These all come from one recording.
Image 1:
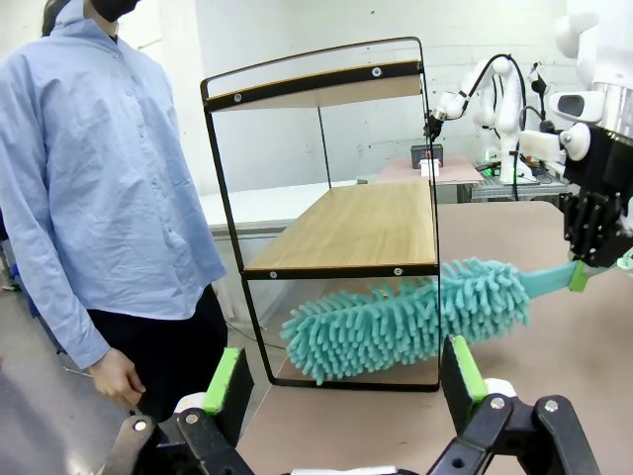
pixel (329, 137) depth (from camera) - 359 centimeters
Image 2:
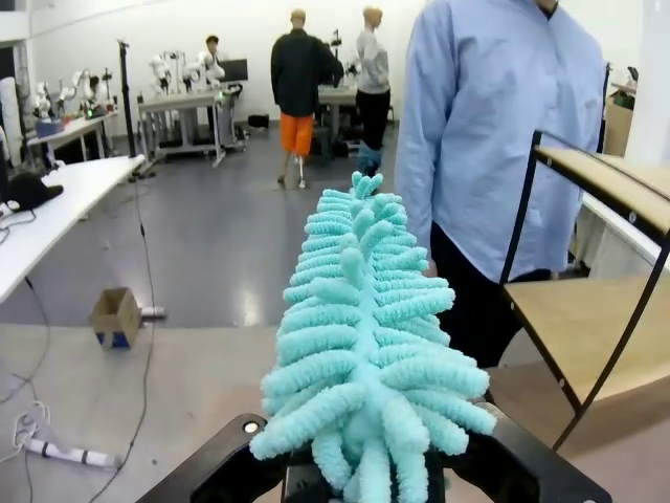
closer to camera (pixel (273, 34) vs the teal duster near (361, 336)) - the teal duster near (361, 336)
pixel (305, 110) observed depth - 328 centimeters
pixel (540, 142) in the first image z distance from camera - 29 centimeters
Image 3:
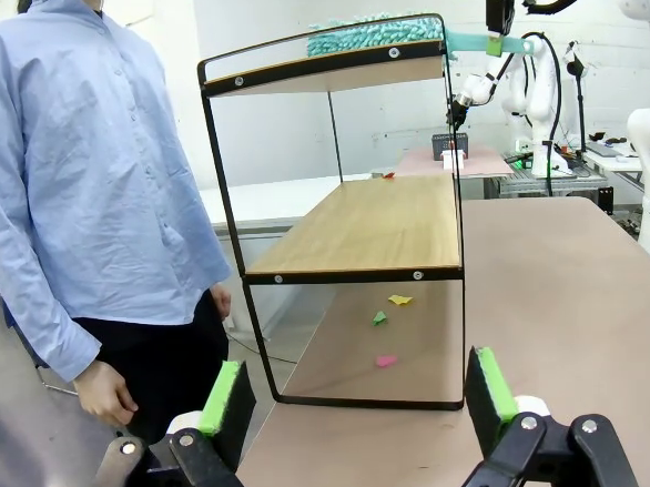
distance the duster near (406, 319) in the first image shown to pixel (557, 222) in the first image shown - 69 centimeters
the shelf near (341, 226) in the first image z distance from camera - 47 centimeters
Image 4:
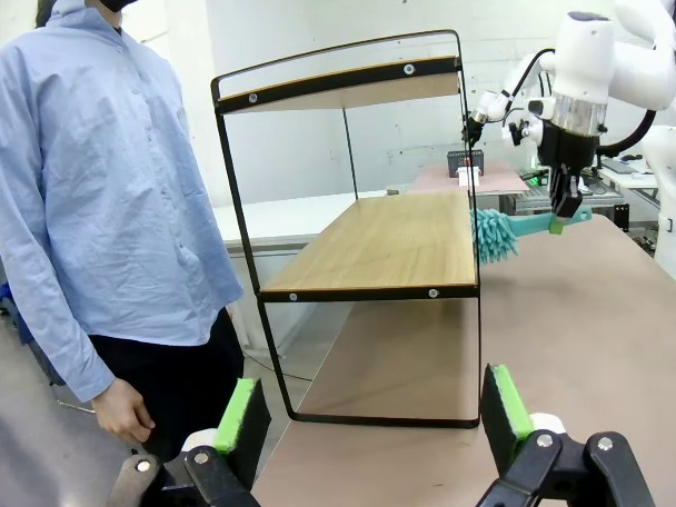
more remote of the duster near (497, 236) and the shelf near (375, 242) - the duster
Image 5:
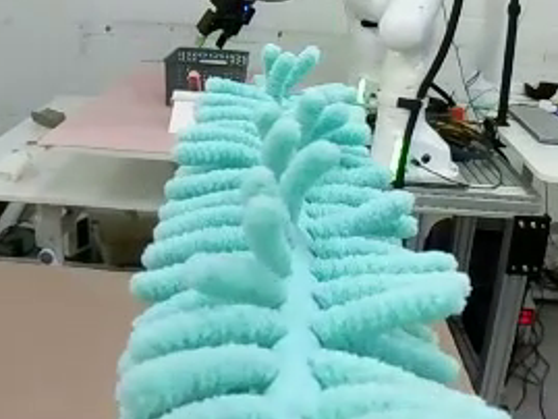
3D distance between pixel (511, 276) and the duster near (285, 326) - 176 centimeters
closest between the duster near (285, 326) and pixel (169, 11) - the duster near (285, 326)
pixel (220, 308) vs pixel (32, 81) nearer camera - pixel (220, 308)
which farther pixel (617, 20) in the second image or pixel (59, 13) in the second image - pixel (59, 13) in the second image
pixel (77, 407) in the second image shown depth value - 136 centimeters
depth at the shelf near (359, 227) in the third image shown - 45 centimeters
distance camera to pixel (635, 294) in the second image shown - 42 centimeters
